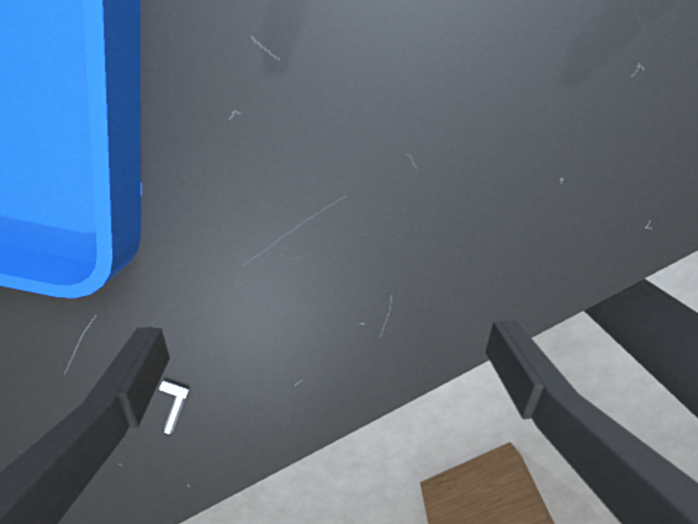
Q1. Is the hex key right of the gripper or left of it?
Options: right | left
A1. left

Q2. What's the distance between the gripper's fingertips and the spot at x=70, y=181?
Options: 0.088 metres | 0.165 metres | 0.047 metres
A2. 0.165 metres

Q3. Which way is the spot at x=247, y=265 from the fingertips, left or right, and how far?
Options: 0.042 metres to the left | 0.042 metres to the right
A3. 0.042 metres to the left

Q4. how far the spot at x=363, y=311 from gripper fingers
Options: 0.206 metres | 0.032 metres | 0.111 metres | 0.060 metres
A4. 0.111 metres

